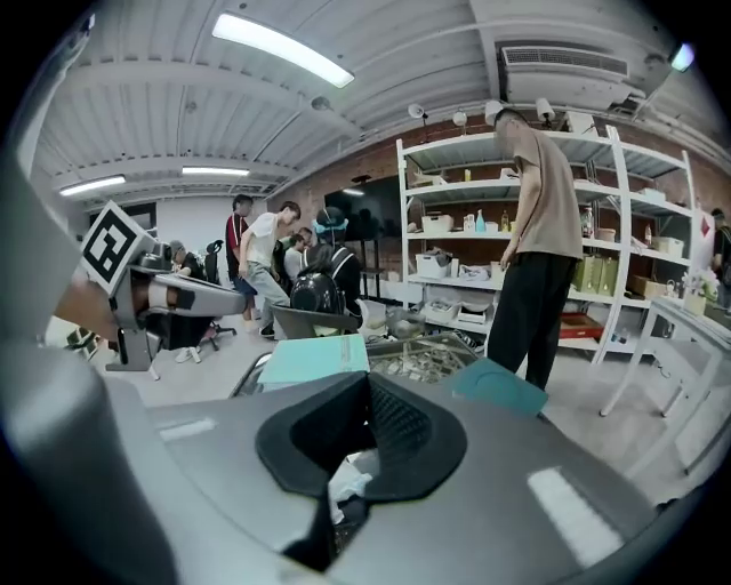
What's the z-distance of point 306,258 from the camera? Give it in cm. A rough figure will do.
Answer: 96 cm
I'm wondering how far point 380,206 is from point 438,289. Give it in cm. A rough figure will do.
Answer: 122 cm
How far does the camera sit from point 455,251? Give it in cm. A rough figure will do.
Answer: 185 cm
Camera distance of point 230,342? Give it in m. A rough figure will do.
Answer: 1.63 m
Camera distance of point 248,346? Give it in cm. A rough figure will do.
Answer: 158 cm
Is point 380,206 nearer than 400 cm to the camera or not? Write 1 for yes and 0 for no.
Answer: 1
